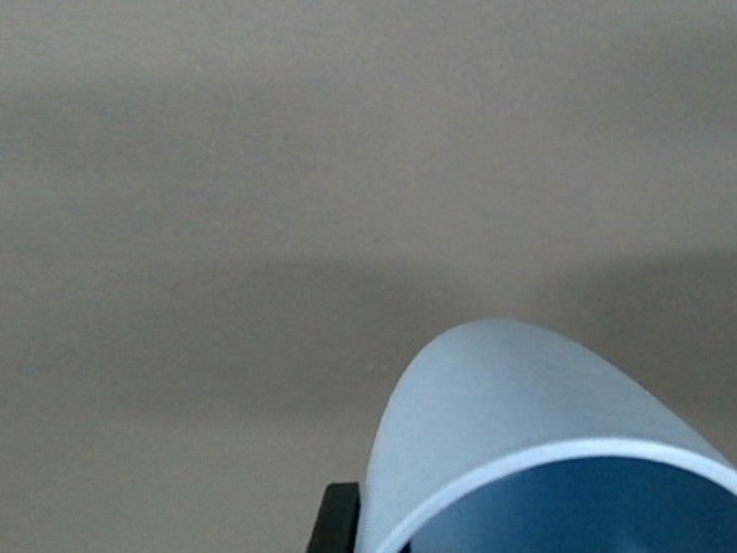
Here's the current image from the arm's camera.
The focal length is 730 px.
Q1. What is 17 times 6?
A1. 102

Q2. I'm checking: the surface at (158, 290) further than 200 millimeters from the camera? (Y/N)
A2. Y

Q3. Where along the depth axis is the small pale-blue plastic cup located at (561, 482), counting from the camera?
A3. approx. 215 millimeters

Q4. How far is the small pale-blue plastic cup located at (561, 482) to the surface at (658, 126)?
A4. approx. 120 millimeters

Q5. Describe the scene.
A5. A pale-blue, cup-like object with a darker blue interior sits at the bottom right, cut off by the edge of the photo. A small dark piece is beside it at the bottom edge. Behind them is a plain greyish-brown surface with soft shadows.

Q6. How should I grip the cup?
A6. Hold it gently by its wall or rim, without squeezing hard enough to deform it.

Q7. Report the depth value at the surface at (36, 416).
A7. approx. 364 millimeters

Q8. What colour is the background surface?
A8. The background surface is a dull greyish-brown.

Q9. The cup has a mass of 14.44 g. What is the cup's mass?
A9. 14.44 g

